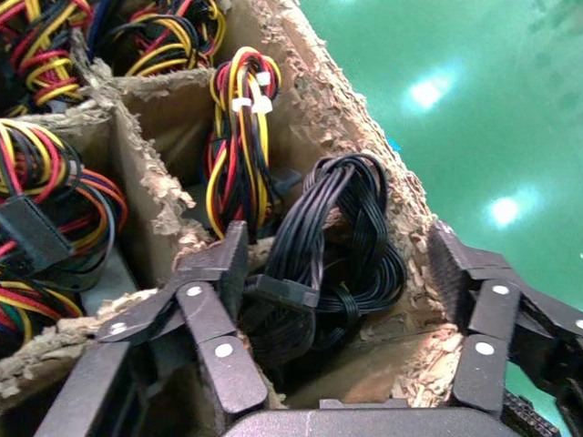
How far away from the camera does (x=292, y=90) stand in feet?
0.726

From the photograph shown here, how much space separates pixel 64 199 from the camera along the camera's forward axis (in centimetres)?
16.5

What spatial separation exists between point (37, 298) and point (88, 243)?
4.1cm

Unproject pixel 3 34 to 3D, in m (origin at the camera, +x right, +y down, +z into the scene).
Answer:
(-0.112, -0.072, 0.160)

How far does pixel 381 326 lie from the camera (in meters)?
0.209

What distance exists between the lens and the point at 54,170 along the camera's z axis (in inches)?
5.68

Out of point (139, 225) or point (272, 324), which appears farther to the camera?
point (139, 225)

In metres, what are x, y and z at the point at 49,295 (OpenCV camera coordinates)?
(-0.086, 0.028, 0.146)

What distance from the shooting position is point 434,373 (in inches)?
6.66

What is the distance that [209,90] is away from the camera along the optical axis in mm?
207

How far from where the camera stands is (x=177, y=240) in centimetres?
16.9

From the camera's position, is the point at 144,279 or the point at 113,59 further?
the point at 144,279

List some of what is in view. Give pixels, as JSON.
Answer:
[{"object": "power supply", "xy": [328, 263]}]

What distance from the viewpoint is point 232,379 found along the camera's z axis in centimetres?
8.1

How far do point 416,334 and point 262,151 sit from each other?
0.118m

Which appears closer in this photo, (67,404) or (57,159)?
(67,404)

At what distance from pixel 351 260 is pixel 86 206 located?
4.77 inches

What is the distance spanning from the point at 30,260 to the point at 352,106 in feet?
0.518
